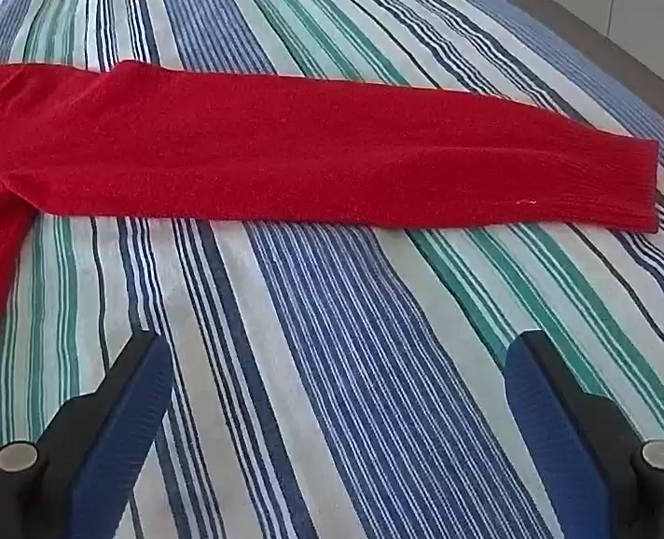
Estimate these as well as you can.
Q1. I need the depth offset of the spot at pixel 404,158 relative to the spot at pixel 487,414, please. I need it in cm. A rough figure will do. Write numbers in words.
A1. Six centimetres

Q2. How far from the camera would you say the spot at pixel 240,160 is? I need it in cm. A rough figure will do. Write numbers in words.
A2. Twenty-nine centimetres

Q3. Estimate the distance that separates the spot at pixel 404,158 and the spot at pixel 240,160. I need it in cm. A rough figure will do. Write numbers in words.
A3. Nine centimetres

